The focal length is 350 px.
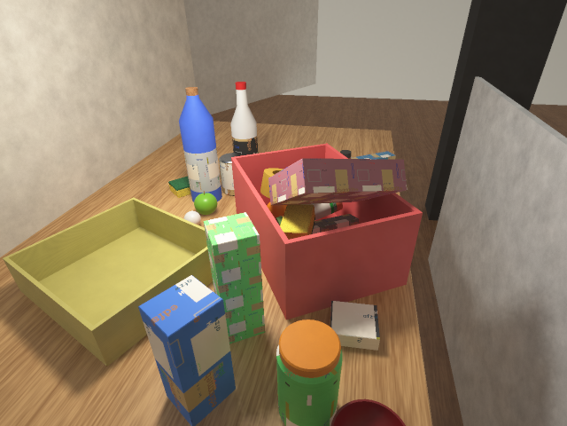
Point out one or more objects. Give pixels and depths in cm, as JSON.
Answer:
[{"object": "bin", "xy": [110, 272], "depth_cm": 74.1}, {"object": "box", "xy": [236, 273], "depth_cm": 51.7}, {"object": "bottle", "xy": [199, 146], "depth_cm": 90.3}, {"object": "sponge", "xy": [298, 221], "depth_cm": 66.0}]

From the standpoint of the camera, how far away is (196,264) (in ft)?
2.17

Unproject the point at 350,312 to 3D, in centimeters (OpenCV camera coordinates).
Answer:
(11.7, 17.4, 60.5)

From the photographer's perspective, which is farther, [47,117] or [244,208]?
[47,117]

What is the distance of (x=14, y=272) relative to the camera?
0.65m

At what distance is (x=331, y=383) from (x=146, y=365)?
314 mm

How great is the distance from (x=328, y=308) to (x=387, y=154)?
717mm

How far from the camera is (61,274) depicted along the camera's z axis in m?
0.74

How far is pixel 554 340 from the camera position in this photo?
2.295 feet

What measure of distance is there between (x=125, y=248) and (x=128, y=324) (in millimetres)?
295

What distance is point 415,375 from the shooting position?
532 millimetres

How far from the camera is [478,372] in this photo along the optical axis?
3.440ft

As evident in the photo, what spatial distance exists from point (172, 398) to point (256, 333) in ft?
0.54

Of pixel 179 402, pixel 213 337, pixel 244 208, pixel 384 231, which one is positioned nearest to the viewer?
pixel 213 337

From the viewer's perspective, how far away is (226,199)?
1018 millimetres

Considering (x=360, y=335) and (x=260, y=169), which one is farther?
(x=260, y=169)

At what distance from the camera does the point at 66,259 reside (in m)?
0.76

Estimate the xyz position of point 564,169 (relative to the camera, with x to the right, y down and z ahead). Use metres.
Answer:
(0.585, -0.089, 0.723)
